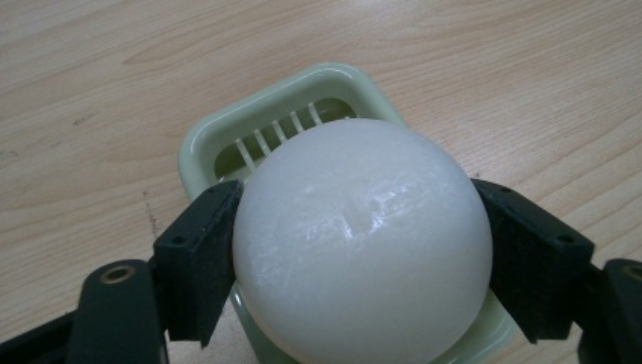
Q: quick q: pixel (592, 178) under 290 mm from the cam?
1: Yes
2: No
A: 1
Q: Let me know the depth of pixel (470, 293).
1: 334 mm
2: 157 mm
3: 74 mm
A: 3
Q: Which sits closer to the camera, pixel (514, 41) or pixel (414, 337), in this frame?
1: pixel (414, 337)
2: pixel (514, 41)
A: 1
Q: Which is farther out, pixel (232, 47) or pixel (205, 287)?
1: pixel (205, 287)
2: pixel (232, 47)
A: 2
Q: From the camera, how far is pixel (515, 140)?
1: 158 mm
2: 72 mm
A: 1
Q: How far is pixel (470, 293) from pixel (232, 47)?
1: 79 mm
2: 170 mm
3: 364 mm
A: 2
